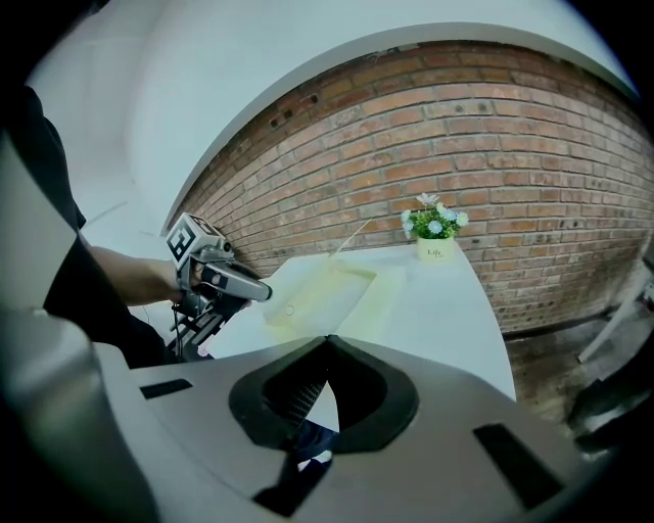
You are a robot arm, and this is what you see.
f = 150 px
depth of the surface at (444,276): 374 mm.
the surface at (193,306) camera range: 200 mm.
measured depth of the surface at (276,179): 641 mm.
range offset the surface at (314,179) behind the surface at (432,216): 203 mm.
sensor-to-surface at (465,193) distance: 399 mm.
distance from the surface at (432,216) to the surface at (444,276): 174 mm.
